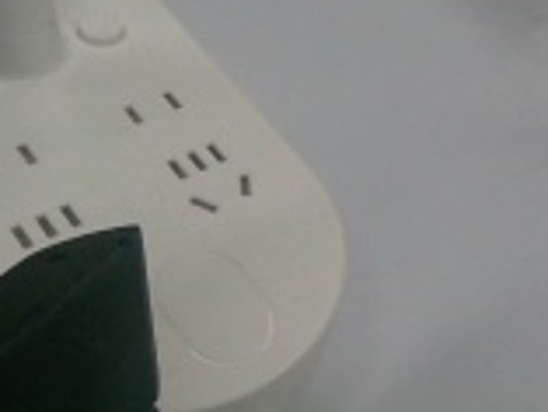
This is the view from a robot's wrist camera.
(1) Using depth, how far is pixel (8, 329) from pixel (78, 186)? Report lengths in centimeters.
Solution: About 15.0 centimeters.
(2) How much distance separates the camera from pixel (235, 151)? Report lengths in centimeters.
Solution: About 23.3 centimeters.
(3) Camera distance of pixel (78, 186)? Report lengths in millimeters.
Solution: About 220 millimeters.
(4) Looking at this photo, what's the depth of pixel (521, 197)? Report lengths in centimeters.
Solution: About 27.6 centimeters.
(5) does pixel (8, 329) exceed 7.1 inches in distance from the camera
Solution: No.
